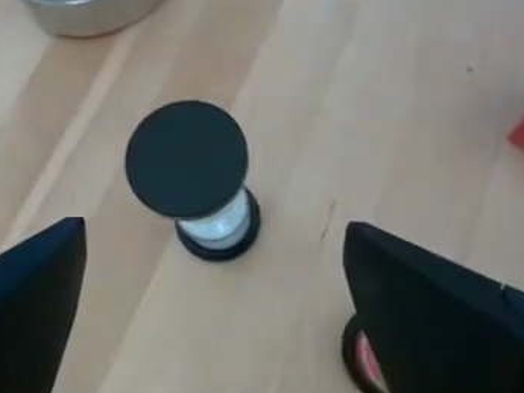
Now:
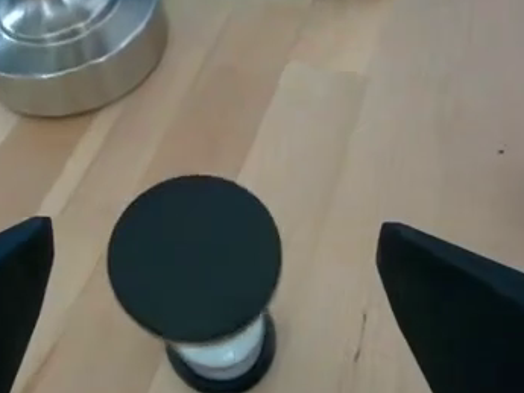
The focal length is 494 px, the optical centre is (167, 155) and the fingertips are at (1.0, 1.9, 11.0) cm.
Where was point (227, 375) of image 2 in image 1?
[220, 245]
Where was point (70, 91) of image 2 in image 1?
[97, 14]
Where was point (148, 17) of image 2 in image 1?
out of view
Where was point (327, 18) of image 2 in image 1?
out of view
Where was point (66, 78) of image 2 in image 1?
[93, 3]
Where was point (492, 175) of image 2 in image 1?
[457, 93]
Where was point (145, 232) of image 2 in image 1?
[151, 150]
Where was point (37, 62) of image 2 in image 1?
out of view
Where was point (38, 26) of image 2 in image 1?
out of view
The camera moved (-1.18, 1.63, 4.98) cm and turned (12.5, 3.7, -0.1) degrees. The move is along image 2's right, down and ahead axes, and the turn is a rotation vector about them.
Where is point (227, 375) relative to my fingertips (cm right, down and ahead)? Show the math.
Same point in image 1: (220, 245)
Lens distortion: small
Corrected for the turn = (220, 245) rotated by (-12.5, -3.7, 0.1) degrees = (190, 362)
Shift in x = 190 - 227 = -37 px
Pixels from centre = 190 - 167 = 23 px
Depth = (focal length · move right - pixels from centre · move ahead) / shift = (494 · (-1.18) - 23 · 4.98) / (-37) = (-582.92 - 114.54) / (-37) = -697.46 / (-37) = 18.9 cm
Right of the camera = (x - centre x) · depth / focal length = (227 - 167) · 18.9 / 494 = 2.3 cm
Down from the camera = (y - centre y) · depth / focal length = (375 - 155) · 18.9 / 494 = 8.4 cm
Offset = (right, down, depth) - fingertips = (2.3, 8.4, 18.9) - (1.0, 1.9, 11.0) = (1.3, 6.5, 7.9) cm
Between the fingers? no
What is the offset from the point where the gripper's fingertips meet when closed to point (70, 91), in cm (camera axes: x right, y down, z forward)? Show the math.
Same point in image 1: (97, 14)
Lens distortion: small
Corrected for the turn = (97, 14) rotated by (-12.5, -3.7, 0.1) degrees = (67, 124)
Shift in y = 124 - 91 = 33 px
Pixels from centre = 124 - 155 = -31 px
Depth = (focal length · move down - pixels from centre · move ahead) / shift = (494 · 1.63 - (-31) · 4.98) / 33 = (805.22 - (-154.38)) / 33 = 959.6 / 33 = 29.1 cm
Right of the camera = (x - centre x) · depth / focal length = (70 - 167) · 29.1 / 494 = -5.7 cm
Down from the camera = (y - centre y) · depth / focal length = (91 - 155) · 29.1 / 494 = -3.8 cm
Offset = (right, down, depth) - fingertips = (-5.7, -3.8, 29.1) - (1.0, 1.9, 11.0) = (-6.7, -5.7, 18.1) cm
Between the fingers? no
